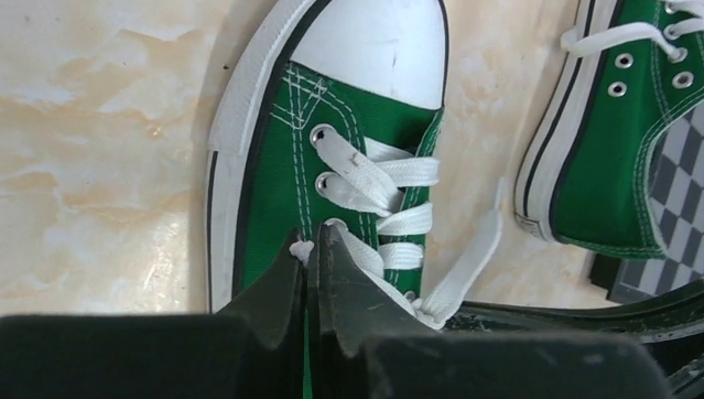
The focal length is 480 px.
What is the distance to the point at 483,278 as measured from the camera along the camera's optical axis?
1.010 feet

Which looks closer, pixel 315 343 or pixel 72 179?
pixel 315 343

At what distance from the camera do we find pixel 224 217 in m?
0.17

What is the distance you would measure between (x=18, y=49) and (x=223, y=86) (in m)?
0.07

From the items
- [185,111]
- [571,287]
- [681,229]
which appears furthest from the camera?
[681,229]

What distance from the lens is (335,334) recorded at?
0.07 metres

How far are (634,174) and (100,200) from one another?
270mm

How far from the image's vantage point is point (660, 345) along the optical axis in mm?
198

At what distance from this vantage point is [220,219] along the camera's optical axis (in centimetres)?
16.9

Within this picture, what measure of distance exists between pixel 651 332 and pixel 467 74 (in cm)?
14.7

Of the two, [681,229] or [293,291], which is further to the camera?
[681,229]

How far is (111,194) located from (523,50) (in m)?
0.24

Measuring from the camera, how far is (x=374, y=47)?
0.17 meters

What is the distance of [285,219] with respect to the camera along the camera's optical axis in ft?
0.56

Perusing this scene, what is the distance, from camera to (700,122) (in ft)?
1.38

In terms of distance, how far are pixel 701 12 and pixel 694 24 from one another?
11 mm

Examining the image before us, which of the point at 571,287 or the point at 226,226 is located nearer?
the point at 226,226

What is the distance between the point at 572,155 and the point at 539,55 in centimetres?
6.6

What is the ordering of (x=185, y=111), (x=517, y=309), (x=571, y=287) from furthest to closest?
(x=571, y=287)
(x=517, y=309)
(x=185, y=111)

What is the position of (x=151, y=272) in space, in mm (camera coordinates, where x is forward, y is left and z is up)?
(175, 76, -28)

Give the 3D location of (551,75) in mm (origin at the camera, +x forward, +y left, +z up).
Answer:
(311, -127, 80)

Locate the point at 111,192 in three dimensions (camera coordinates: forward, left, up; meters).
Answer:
(0.160, 0.084, 0.002)

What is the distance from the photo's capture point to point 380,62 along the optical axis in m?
0.17
